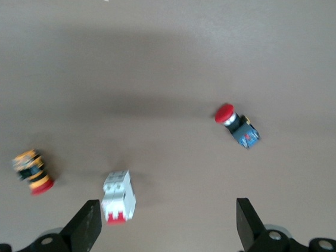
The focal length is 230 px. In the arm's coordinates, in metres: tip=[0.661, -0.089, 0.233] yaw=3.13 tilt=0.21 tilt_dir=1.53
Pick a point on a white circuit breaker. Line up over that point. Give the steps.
White circuit breaker: pixel (118, 196)
Spot straight below the gripper: (176, 108)
Gap right in the picture ≈ -0.099 m
Gap up in the picture ≈ -0.137 m
Picture right, in the arm's axes = (cos(yaw), sin(yaw)) = (cos(3.13), sin(3.13)) = (-1.000, 0.012)
Picture up, in the arm's axes = (-sin(yaw), cos(yaw)) = (-0.012, -1.000)
Move = gap right * picture right + gap up * picture up = -0.099 * (-1.000, 0.012) + (-0.137) * (-0.012, -1.000) = (0.101, 0.136) m
Goal = tip + move = (0.661, -0.089) + (0.101, 0.136) = (0.762, 0.047) m
Length of the move = sqrt(0.101^2 + 0.136^2) = 0.169 m
Already lined up (within 0.02 m)? 0.169 >= 0.02, so no
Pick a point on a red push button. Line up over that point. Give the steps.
Red push button: pixel (237, 126)
Spot straight below the gripper: (176, 108)
Gap right in the picture ≈ 0.099 m
Gap up in the picture ≈ -0.025 m
Picture right, in the arm's axes = (cos(yaw), sin(yaw)) = (cos(3.13), sin(3.13)) = (-1.000, 0.012)
Picture up, in the arm's axes = (-sin(yaw), cos(yaw)) = (-0.012, -1.000)
Move = gap right * picture right + gap up * picture up = 0.099 * (-1.000, 0.012) + (-0.025) * (-0.012, -1.000) = (-0.099, 0.026) m
Goal = tip + move = (0.661, -0.089) + (-0.099, 0.026) = (0.562, -0.063) m
Length of the move = sqrt((-0.099)^2 + 0.026^2) = 0.102 m
Already lined up (within 0.02 m)? 0.102 >= 0.02, so no
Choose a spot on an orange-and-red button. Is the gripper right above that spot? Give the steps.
Orange-and-red button: pixel (32, 171)
Spot straight below the gripper: (176, 108)
Gap right in the picture ≈ -0.254 m
Gap up in the picture ≈ -0.104 m
Picture right, in the arm's axes = (cos(yaw), sin(yaw)) = (cos(3.13), sin(3.13)) = (-1.000, 0.012)
Picture up, in the arm's axes = (-sin(yaw), cos(yaw)) = (-0.012, -1.000)
Move = gap right * picture right + gap up * picture up = -0.254 * (-1.000, 0.012) + (-0.104) * (-0.012, -1.000) = (0.255, 0.101) m
Goal = tip + move = (0.661, -0.089) + (0.255, 0.101) = (0.916, 0.012) m
Length of the move = sqrt(0.255^2 + 0.101^2) = 0.274 m
Lined up (within 0.02 m)? 0.274 >= 0.02, so no
